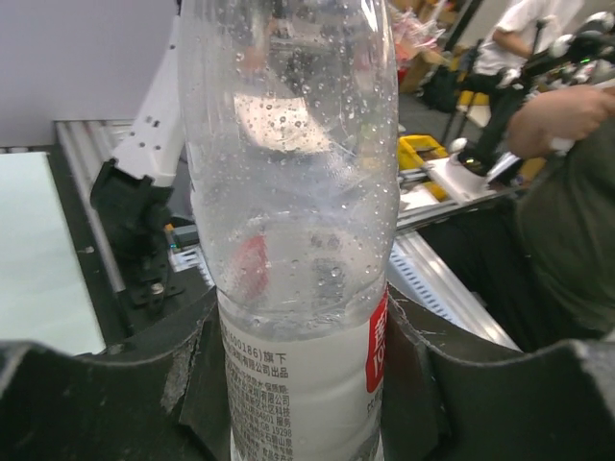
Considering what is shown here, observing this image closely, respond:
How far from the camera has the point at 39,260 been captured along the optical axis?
1.620ft

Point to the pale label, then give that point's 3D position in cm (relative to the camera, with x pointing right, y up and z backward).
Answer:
(288, 394), at (-0.5, -3.7, -8.7)

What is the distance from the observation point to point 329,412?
0.089 metres

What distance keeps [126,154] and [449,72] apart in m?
3.436

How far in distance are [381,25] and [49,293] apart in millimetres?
534

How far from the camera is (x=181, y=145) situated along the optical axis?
45.5 centimetres

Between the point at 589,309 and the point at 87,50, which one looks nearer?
the point at 87,50

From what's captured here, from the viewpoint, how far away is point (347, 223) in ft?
0.282

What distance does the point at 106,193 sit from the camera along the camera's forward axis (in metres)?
0.440

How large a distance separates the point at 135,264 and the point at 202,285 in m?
0.095

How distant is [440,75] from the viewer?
10.925 feet

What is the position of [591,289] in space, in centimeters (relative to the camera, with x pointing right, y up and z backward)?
(55.2, -11.1, -73.1)

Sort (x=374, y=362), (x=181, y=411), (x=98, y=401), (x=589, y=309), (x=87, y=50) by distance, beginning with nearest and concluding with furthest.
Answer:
(x=98, y=401) < (x=181, y=411) < (x=374, y=362) < (x=87, y=50) < (x=589, y=309)

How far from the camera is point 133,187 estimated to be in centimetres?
43.8

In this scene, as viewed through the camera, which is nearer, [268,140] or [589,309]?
[268,140]

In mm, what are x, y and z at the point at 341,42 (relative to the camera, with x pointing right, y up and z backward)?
(6, 40, -78)

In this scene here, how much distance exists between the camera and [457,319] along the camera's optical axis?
680 millimetres

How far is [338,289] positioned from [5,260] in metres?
0.560

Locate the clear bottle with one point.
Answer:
(298,240)
